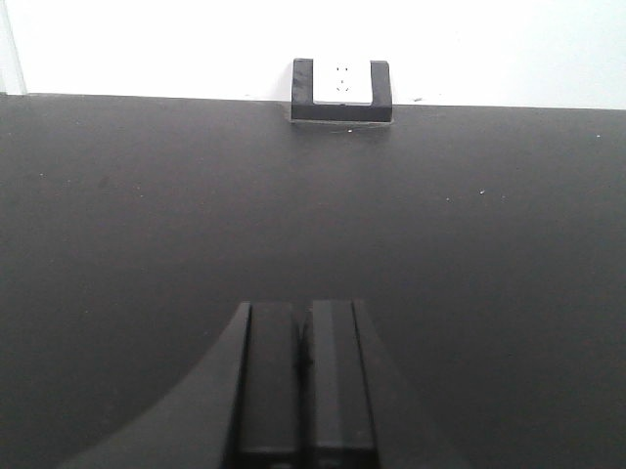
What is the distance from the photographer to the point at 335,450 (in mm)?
74

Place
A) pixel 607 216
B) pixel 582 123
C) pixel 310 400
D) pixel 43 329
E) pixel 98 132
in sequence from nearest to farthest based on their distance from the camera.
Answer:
pixel 310 400 → pixel 43 329 → pixel 607 216 → pixel 98 132 → pixel 582 123

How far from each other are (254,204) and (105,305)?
182 mm

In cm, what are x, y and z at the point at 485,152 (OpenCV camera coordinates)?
(24.0, -8.0, 61.9)

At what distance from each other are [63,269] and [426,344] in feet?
0.918

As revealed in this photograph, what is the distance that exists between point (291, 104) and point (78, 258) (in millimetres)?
404

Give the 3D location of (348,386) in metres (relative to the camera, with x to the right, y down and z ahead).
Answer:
(0.009, 0.031, 0.086)

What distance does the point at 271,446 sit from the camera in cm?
7.7

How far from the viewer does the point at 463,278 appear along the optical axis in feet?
1.253

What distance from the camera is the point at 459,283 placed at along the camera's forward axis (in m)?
0.376

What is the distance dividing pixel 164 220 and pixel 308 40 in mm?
420

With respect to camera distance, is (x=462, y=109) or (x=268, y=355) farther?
(x=462, y=109)

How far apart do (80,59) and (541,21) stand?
70.2 cm

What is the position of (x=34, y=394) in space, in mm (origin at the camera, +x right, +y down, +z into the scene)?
(-151, 102, 276)

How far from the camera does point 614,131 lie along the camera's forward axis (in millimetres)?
700

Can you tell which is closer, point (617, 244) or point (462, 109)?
point (617, 244)

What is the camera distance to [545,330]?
331 mm

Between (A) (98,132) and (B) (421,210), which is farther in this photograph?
(A) (98,132)

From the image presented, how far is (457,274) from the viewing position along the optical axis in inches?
15.30

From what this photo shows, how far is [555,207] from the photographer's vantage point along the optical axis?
49.3cm

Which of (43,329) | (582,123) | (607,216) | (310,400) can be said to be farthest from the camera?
(582,123)

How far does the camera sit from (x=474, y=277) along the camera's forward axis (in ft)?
1.262

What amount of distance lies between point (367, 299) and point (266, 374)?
0.274m
